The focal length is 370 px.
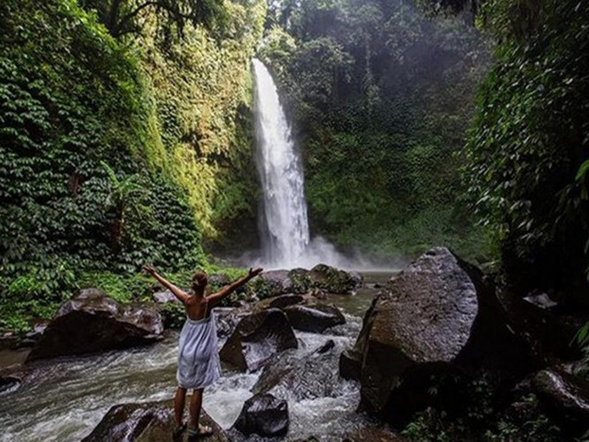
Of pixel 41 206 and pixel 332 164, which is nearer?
pixel 41 206

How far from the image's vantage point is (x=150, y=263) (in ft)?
33.5

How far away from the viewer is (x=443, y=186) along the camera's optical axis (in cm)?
2378

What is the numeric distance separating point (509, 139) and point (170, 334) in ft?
20.9

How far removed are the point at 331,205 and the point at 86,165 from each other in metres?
15.6

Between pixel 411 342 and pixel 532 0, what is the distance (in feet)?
12.9

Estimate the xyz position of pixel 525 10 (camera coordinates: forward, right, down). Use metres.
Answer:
(4.28, 2.66, -2.42)

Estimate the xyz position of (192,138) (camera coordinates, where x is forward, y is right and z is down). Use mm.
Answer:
(16079, -4406, -3553)

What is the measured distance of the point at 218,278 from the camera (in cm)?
1063

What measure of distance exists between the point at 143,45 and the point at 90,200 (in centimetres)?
804

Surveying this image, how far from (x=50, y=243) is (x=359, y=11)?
26215 mm

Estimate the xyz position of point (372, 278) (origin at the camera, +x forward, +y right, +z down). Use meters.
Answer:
(16.52, 3.44, 2.52)

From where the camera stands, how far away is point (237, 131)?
19.8m

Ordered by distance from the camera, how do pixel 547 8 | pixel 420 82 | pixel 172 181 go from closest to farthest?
pixel 547 8
pixel 172 181
pixel 420 82

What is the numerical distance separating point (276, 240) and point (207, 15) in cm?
1166

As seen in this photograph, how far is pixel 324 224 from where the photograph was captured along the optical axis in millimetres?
23212

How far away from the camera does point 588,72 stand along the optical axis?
10.6 feet

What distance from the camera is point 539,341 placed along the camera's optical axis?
380cm

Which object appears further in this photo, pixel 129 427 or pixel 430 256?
pixel 430 256

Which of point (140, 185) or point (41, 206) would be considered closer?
point (41, 206)

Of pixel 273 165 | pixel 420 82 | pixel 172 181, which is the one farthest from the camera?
pixel 420 82

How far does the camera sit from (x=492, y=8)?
17.9 ft

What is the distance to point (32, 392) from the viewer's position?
15.2ft
